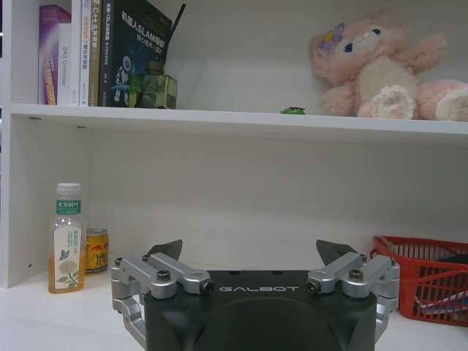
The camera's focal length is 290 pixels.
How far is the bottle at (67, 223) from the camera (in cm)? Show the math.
Physical size: about 20.4 cm
Endpoints: (66, 292), (68, 183)
Size in the image = sqrt((68 - 66)^2 + (292 - 183)^2) = 109 px
Distance from the camera = focal length * physical size / size in the image = 290 * 20.4 / 109 = 54.3 cm
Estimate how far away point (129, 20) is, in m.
0.581
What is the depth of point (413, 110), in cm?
48.3
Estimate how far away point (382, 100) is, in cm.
47.8
